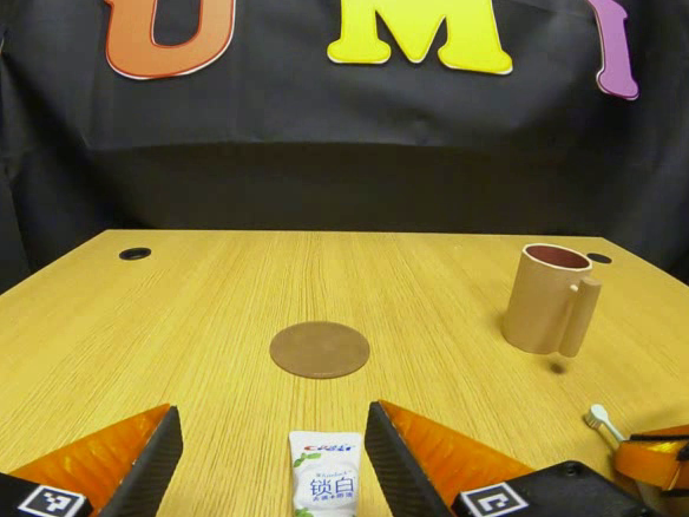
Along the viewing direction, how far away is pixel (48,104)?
Roughly 18.7 in from the viewpoint.

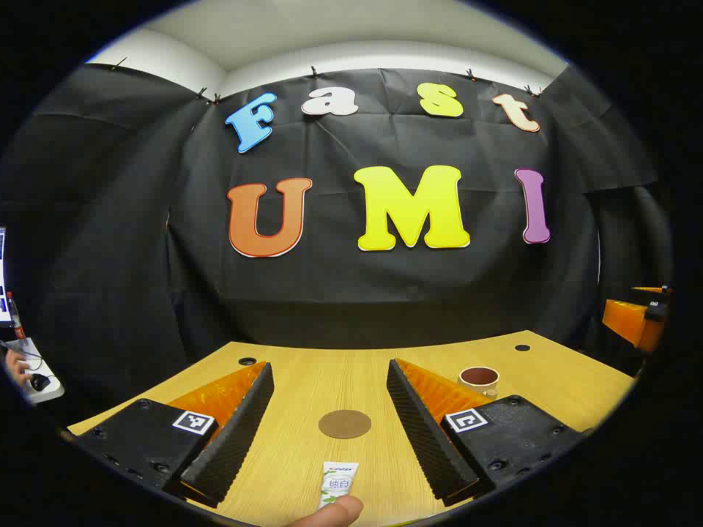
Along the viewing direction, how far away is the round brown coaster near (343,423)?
Roughly 11.8 in from the viewpoint.

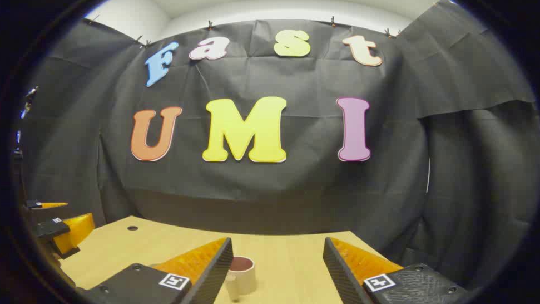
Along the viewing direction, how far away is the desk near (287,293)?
Roughly 11.5 in from the viewpoint.

